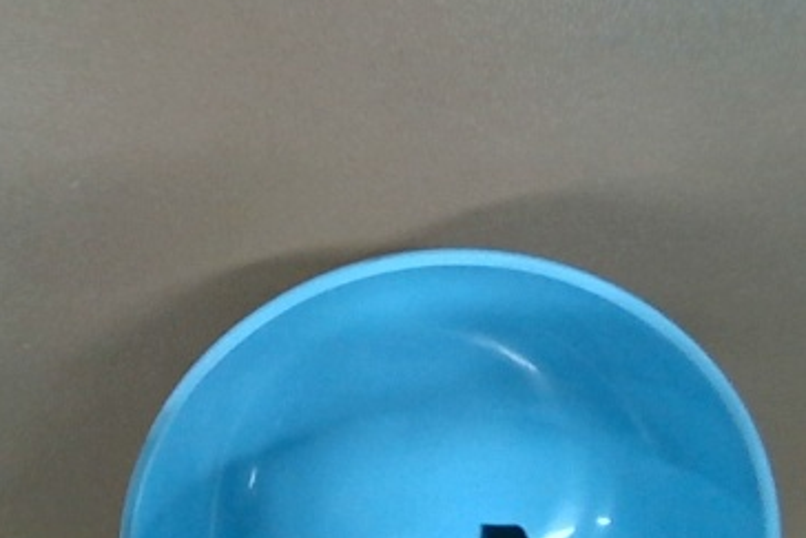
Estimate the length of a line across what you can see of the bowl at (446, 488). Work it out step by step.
True span ~ 13.0 cm
Edges: (127, 497), (776, 497)
Apparent span = 776 - 127 = 649 px
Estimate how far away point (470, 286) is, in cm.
18.6
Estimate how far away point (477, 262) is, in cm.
16.7
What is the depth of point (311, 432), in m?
0.215
